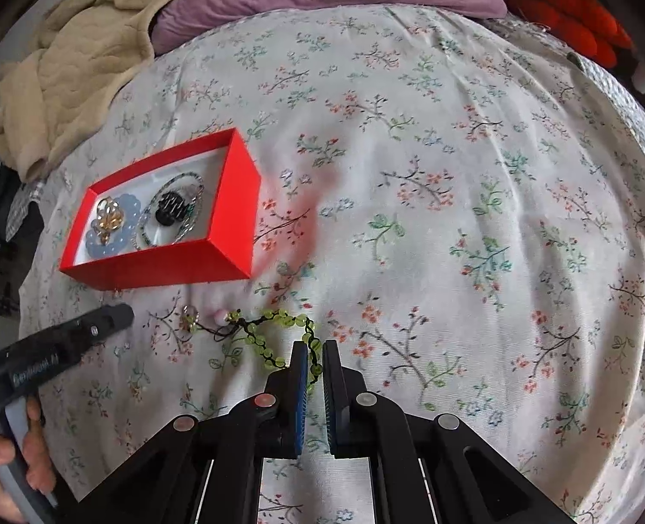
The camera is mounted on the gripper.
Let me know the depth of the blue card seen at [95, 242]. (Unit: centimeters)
17 cm.

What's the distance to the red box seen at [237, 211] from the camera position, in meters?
0.16 m.

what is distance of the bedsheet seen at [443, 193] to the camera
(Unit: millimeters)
172 mm.

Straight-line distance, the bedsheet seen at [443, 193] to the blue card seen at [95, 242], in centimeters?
29 cm.

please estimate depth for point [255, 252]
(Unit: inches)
7 in.

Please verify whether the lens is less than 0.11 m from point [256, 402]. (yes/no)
Yes.

